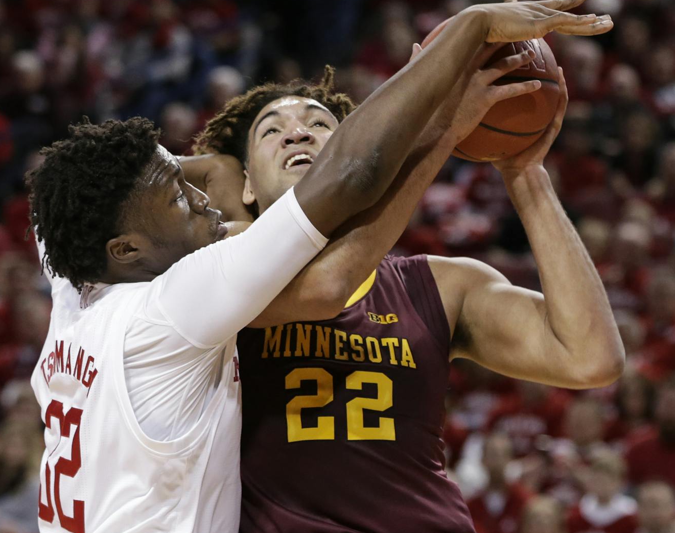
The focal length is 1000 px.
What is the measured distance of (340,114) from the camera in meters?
3.63

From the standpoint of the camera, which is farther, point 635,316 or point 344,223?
point 635,316

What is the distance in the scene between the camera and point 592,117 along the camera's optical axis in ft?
32.9

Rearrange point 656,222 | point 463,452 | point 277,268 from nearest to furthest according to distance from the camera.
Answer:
point 277,268 → point 463,452 → point 656,222

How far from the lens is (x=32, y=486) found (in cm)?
656

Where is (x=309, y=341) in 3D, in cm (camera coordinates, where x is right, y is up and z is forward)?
(-8, -22, 292)

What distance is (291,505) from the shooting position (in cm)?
280

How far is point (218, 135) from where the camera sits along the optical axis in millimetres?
3664

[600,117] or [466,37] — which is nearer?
[466,37]

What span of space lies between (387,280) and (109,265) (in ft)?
3.03

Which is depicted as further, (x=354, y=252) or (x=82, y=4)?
(x=82, y=4)

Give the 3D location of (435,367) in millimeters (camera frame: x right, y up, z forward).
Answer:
(290, -301, 2965)

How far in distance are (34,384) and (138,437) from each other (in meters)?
0.63

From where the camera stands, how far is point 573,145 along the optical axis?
9.50m

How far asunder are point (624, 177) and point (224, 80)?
407cm

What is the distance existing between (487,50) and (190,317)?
40.7 inches

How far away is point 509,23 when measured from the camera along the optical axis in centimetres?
249

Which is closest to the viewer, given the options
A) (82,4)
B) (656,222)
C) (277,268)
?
(277,268)

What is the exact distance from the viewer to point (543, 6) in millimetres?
2583

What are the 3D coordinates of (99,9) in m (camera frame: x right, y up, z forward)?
(-2.65, 2.87, 11.08)

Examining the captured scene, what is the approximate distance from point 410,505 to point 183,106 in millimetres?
7965

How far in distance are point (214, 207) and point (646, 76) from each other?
28.6 feet

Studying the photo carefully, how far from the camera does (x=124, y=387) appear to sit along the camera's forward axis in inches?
96.1
